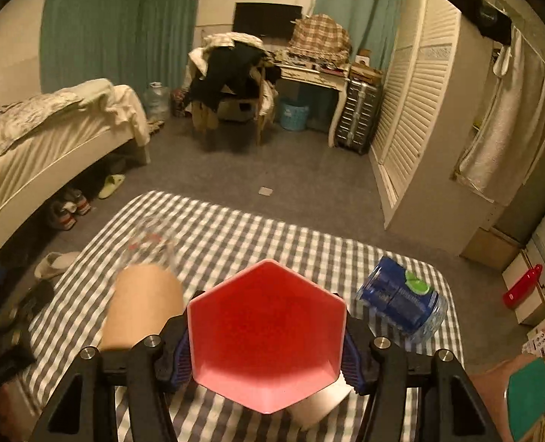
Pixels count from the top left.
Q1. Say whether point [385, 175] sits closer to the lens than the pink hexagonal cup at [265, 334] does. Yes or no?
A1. No

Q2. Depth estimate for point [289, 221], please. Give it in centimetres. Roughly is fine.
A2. ~120 centimetres

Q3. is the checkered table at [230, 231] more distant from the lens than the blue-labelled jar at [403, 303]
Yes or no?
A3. Yes

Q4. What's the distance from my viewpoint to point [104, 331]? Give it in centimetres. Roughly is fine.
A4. ~13 centimetres

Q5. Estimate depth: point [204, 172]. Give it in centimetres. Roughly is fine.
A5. ~147 centimetres

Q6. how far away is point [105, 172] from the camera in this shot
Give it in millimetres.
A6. ~1319 millimetres

